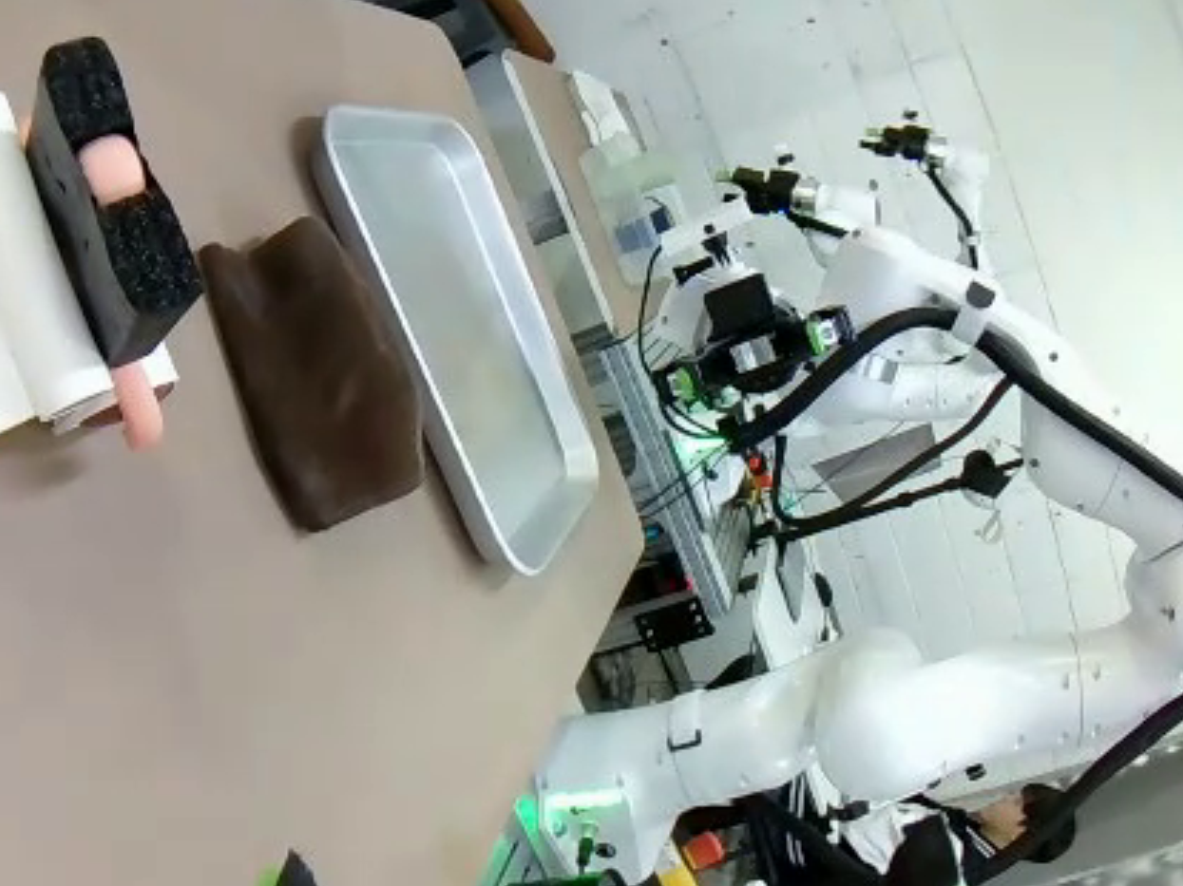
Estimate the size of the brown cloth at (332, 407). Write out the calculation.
True size ≈ 16.2 cm
Edge pixels: (274, 233), (366, 509)
Size in the image = √((366 − 274)² + (509 − 233)²) = 291 px
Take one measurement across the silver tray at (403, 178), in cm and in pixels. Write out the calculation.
True size ≈ 36.3 cm
Edge pixels: (373, 109), (561, 544)
Size in the image = √((561 − 373)² + (544 − 109)²) = 474 px
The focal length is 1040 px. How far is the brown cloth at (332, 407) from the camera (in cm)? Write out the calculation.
Depth = focal length × true size / size in the image = 1040 × 16.2 / 291 = 57.9 cm
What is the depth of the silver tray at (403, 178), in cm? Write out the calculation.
Depth = focal length × true size / size in the image = 1040 × 36.3 / 474 = 79.6 cm
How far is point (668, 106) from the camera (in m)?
3.368
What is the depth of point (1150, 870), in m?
3.050
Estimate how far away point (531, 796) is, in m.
0.990
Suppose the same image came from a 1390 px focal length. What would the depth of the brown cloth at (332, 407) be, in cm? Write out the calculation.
Depth = focal length × true size / size in the image = 1390 × 16.2 / 291 = 77.4 cm
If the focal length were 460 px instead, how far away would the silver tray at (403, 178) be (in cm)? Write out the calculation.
Depth = focal length × true size / size in the image = 460 × 36.3 / 474 = 35.2 cm
